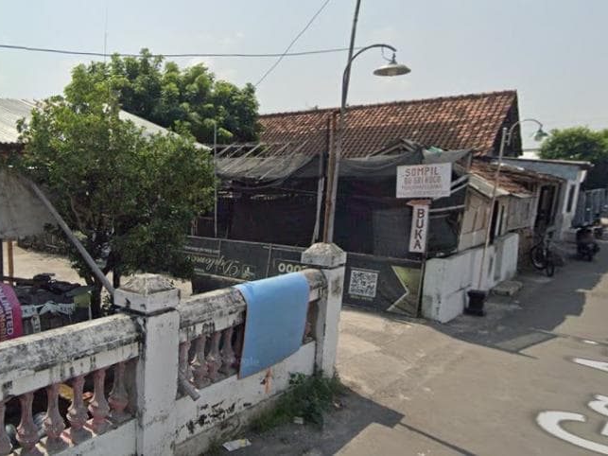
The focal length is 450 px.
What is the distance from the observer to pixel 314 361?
17.0ft

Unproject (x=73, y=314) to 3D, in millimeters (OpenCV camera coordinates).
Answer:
(-3139, 1178, 5898)

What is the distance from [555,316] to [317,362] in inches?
269

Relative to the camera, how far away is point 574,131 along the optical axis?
33915mm

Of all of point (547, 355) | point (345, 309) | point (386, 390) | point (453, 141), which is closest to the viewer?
point (386, 390)

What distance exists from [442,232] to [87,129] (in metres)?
6.75

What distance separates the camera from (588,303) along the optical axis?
11023 millimetres

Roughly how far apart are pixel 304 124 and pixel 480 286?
37.5ft

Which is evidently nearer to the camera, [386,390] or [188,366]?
[188,366]

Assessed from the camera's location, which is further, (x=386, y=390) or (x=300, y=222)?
(x=300, y=222)

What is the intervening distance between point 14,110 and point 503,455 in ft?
27.2

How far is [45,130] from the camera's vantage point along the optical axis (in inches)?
218

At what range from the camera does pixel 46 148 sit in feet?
18.0

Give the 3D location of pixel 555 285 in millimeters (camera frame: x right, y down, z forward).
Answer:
(6933, 1583, 12863)

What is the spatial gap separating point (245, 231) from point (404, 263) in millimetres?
4015

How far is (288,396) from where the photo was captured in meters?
4.74

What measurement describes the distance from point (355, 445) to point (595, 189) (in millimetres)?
31089

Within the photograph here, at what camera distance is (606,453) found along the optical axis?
15.1 ft

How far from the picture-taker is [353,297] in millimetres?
9328

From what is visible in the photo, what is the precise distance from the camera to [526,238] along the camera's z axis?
16.0m

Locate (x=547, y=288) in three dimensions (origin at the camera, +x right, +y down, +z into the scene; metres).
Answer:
(6.53, 1.62, 12.52)

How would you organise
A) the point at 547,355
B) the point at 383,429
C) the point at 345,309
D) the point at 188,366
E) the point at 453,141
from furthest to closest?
the point at 453,141, the point at 345,309, the point at 547,355, the point at 383,429, the point at 188,366

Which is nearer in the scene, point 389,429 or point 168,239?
point 389,429
